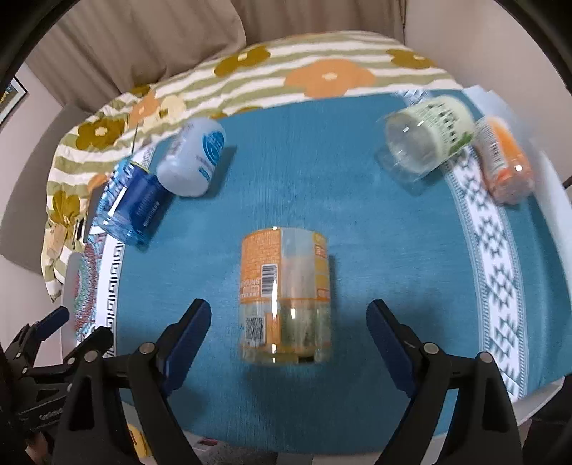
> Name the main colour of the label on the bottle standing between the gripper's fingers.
Orange
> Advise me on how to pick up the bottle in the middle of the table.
Grip it gently around its sides and lift it straight up, so that it doesn't get squashed or tipped over.
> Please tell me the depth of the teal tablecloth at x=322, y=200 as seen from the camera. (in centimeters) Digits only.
19.5
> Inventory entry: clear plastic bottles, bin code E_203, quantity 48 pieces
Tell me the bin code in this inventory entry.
The bin code is E_203.
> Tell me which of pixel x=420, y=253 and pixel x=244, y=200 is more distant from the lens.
pixel x=244, y=200
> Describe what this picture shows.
A black two-fingered gripper reaches towards a bottle on a blue-covered table, with more bottles lying near the edges and a floral striped cloth behind them.
